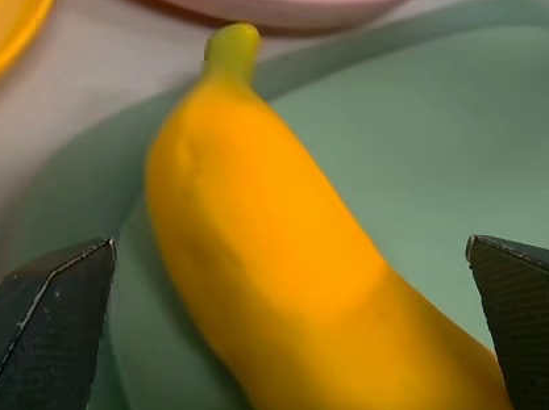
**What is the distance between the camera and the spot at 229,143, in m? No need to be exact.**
0.11 meters or so.

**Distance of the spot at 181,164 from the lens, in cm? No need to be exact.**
Around 10 centimeters.

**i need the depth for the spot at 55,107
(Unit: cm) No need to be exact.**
I'd say 16 centimeters.

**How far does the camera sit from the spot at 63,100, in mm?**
Its depth is about 159 millimeters.

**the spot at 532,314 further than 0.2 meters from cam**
nope

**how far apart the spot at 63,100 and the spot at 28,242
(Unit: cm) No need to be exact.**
Straight line: 6 centimeters.

